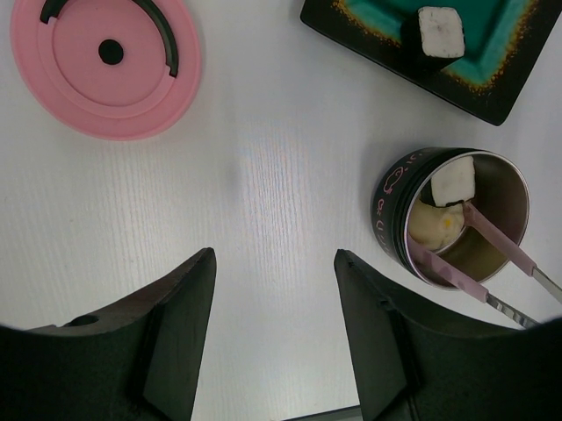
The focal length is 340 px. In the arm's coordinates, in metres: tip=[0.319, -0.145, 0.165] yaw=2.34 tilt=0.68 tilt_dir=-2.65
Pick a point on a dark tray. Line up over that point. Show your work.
Dark tray: pixel (506, 31)
Where the gripper would land: (241, 198)
Error right in the picture: about 0.230 m
Error up in the picture: about 0.147 m
Picture right, in the arm's axes = (cos(yaw), sin(yaw)) = (cos(2.34), sin(2.34)) = (-0.696, 0.718)
Picture up, in the arm's axes = (-sin(yaw), cos(yaw)) = (-0.718, -0.696)
Move = error right * picture right + error up * picture up = 0.230 * (-0.696, 0.718) + 0.147 * (-0.718, -0.696) = (-0.266, 0.063) m
Goal = tip + move = (0.319, -0.145) + (-0.266, 0.063) = (0.053, -0.082) m
Length of the move = sqrt((-0.266)^2 + 0.063^2) = 0.273 m
Lined up before the move (within 0.02 m)? 0.273 >= 0.02, so no
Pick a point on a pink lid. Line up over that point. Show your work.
Pink lid: pixel (111, 66)
Where the gripper would land: (241, 198)
Error right in the picture: about -0.092 m
Error up in the picture: about 0.100 m
Picture right, in the arm's axes = (cos(yaw), sin(yaw)) = (cos(2.34), sin(2.34)) = (-0.696, 0.718)
Picture up, in the arm's axes = (-sin(yaw), cos(yaw)) = (-0.718, -0.696)
Move = error right * picture right + error up * picture up = -0.092 * (-0.696, 0.718) + 0.100 * (-0.718, -0.696) = (-0.008, -0.136) m
Goal = tip + move = (0.319, -0.145) + (-0.008, -0.136) = (0.311, -0.281) m
Length of the move = sqrt((-0.008)^2 + (-0.136)^2) = 0.136 m
Lined up before the move (within 0.02 m)? 0.136 >= 0.02, so no
